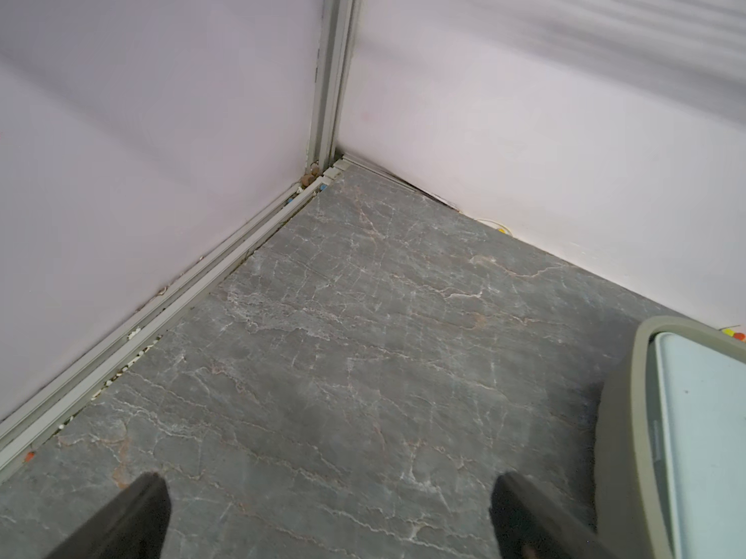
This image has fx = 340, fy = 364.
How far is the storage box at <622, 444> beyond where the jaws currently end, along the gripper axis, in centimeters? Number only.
9.0

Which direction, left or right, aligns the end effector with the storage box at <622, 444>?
right

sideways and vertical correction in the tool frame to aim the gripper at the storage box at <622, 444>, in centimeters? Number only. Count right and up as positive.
18.9, -8.6

